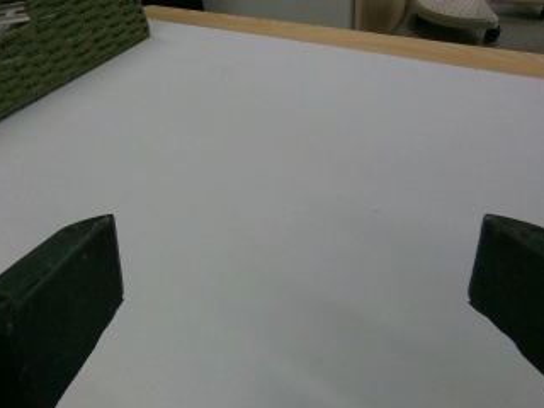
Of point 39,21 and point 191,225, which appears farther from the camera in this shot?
point 39,21

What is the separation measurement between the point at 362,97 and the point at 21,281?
33.9 centimetres

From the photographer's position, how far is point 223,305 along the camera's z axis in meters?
0.218

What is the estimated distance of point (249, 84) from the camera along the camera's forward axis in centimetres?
39.6

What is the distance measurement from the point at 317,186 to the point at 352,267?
75 millimetres

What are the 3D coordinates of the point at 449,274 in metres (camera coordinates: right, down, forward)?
(0.103, 0.041, 0.216)

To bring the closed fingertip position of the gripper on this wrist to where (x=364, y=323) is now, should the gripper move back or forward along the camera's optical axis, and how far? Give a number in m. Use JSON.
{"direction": "forward", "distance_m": 0.088}

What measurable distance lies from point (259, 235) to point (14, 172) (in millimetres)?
248

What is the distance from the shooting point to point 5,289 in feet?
0.196

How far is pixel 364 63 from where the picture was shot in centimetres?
39.9

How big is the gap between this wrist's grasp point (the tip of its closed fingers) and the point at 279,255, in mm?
129

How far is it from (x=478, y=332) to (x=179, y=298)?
0.544 ft

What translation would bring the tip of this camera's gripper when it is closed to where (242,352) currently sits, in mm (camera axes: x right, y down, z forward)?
(-21, 73, 84)

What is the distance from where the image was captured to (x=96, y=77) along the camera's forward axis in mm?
455

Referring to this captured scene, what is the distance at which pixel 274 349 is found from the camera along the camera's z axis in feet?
0.644

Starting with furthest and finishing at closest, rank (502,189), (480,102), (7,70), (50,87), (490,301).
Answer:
(50,87) → (7,70) → (480,102) → (502,189) → (490,301)

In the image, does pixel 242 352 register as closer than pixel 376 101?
Yes

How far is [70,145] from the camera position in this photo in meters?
0.354

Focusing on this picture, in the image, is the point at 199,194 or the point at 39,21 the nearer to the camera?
the point at 199,194

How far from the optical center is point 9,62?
0.392m

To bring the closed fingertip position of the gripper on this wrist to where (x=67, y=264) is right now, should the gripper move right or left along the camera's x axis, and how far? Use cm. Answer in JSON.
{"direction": "left", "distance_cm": 4.5}

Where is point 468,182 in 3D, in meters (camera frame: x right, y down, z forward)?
(0.139, -0.015, 0.265)

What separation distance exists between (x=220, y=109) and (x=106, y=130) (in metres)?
0.116

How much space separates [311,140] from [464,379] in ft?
0.673

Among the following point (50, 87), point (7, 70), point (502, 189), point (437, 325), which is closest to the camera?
point (437, 325)

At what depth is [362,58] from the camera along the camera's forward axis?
0.408 m

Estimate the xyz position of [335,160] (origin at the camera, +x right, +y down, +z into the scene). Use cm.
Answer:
(5.1, -3.5, 29.7)
